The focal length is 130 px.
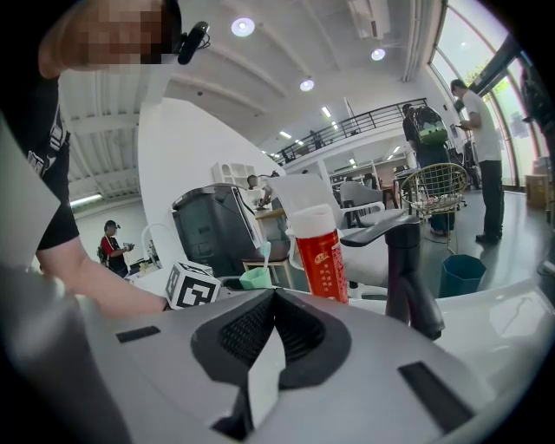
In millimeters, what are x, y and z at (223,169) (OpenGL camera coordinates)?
(-1011, 1004, -2233)

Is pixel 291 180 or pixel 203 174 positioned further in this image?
pixel 203 174

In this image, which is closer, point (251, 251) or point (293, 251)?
point (293, 251)

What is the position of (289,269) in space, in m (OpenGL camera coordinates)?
(0.067, -0.267, -0.735)

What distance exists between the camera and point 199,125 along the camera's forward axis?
2044 mm

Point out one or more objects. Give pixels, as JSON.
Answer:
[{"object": "cup", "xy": [256, 278]}]

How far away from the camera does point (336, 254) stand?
15.9cm

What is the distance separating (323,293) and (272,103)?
23.040 feet

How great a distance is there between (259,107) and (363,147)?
4.730 meters

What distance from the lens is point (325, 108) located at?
14.524 feet

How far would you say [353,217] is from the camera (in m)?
1.026

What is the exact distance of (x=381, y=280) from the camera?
345 millimetres

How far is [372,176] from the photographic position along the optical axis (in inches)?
138.24

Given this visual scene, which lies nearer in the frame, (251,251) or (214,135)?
(251,251)

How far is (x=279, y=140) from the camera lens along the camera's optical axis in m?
6.190

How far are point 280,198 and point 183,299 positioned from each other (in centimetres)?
58.9

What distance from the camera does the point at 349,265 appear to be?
43.0cm

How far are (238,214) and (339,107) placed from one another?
6335mm
